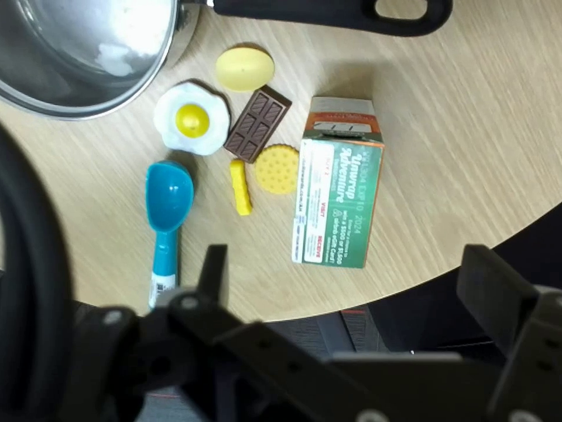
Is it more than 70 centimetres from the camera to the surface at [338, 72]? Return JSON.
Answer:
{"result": false}
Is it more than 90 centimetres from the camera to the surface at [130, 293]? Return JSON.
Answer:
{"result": false}
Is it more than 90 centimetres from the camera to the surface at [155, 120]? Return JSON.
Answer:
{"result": false}
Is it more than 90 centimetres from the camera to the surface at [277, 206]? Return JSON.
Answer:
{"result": false}
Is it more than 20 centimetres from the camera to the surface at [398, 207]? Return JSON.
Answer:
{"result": true}
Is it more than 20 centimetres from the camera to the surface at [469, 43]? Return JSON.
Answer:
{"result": true}
